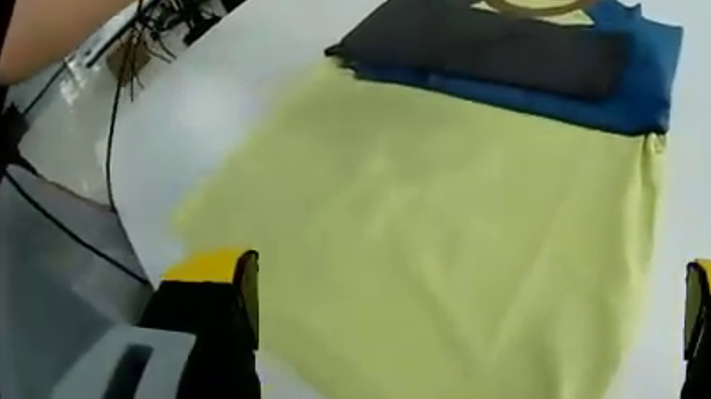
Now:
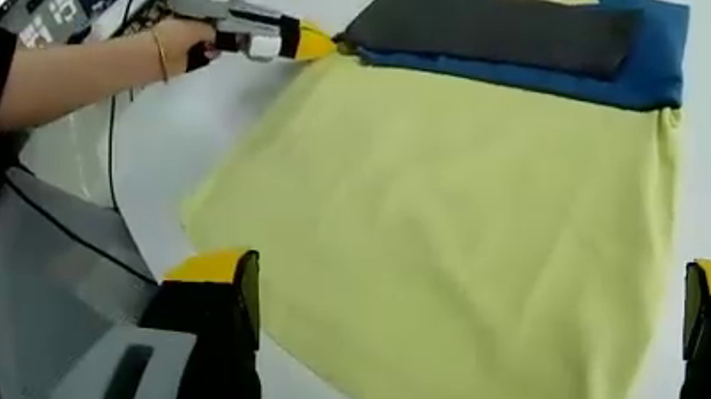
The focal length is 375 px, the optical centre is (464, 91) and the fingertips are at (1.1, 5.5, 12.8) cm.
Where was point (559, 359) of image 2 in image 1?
[532, 374]
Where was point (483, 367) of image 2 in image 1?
[459, 381]
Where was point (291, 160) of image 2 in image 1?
[284, 171]
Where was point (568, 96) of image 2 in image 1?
[557, 118]
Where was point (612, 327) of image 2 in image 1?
[585, 345]
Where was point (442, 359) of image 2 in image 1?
[422, 371]
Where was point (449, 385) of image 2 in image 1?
[427, 395]
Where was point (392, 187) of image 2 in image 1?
[380, 201]
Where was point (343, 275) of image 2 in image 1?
[331, 286]
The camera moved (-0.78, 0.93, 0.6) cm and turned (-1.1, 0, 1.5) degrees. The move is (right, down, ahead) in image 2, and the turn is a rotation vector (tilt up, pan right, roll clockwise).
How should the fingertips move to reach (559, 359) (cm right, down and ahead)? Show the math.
In image 1: (532, 374)
Lens distortion: too large to triangulate
Estimated depth ≈ 14.2 cm
Right of the camera ≈ 4.6 cm
Down from the camera ≈ 12.8 cm
Offset = (right, down, depth) - fingertips = (4.6, 12.8, 14.2) - (1.1, 5.5, 12.8) = (3.5, 7.3, 1.4) cm
Is that point where the fingertips would close? no
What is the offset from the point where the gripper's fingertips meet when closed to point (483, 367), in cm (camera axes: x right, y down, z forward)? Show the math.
In image 1: (459, 381)
Lens distortion: too large to triangulate
Estimated depth ≈ 14.6 cm
Right of the camera ≈ 0.9 cm
Down from the camera ≈ 13.4 cm
Offset = (right, down, depth) - fingertips = (0.9, 13.4, 14.6) - (1.1, 5.5, 12.8) = (-0.2, 7.9, 1.8) cm
Is that point where the fingertips would close? no
